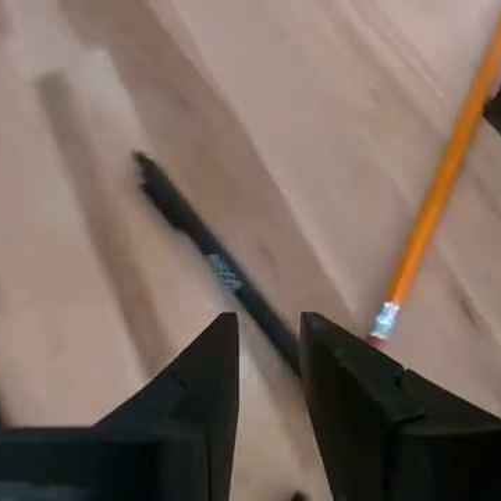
Is the black pen seen at (170, 202) within a radius of 8 inches around the gripper fingertips?
=> Yes
Compared with the jaws, is the orange pencil on the left or the right?
=> Right
How far ahead of your fingertips is the orange pencil, counting only the way the gripper faces? Roughly is fine. Don't use digits.
=> Five inches
